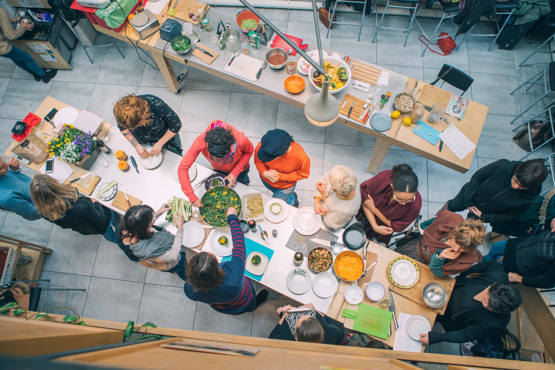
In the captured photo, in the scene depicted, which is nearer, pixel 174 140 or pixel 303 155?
pixel 303 155

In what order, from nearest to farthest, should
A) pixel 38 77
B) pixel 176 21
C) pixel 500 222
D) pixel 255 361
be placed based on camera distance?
pixel 255 361 → pixel 500 222 → pixel 176 21 → pixel 38 77

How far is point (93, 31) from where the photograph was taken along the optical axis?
481 centimetres

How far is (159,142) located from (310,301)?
2250 mm

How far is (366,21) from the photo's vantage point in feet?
16.3

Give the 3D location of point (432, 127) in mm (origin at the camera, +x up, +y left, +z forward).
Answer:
(676, -1821, 3168)

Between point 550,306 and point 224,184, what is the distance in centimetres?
327

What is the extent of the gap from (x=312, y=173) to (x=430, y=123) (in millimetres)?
1618

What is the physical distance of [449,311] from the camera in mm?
2541

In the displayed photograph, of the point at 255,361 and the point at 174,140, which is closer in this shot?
the point at 255,361

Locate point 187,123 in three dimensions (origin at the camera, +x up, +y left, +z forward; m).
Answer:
(0.99, 1.45, 4.32)

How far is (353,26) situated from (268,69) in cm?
249

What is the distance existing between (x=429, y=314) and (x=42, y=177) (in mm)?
3578

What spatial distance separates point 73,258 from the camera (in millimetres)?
3672

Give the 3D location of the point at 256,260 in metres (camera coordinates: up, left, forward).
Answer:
(-0.71, 0.20, 2.54)

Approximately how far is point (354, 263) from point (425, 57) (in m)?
4.02

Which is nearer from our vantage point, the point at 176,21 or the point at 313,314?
the point at 313,314

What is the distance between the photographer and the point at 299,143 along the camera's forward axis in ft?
13.7

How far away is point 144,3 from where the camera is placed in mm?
3789

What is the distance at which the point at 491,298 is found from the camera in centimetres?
209

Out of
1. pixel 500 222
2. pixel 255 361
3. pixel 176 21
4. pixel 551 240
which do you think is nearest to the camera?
pixel 255 361

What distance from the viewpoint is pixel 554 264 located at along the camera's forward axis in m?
2.24

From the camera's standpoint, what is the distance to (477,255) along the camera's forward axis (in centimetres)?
253
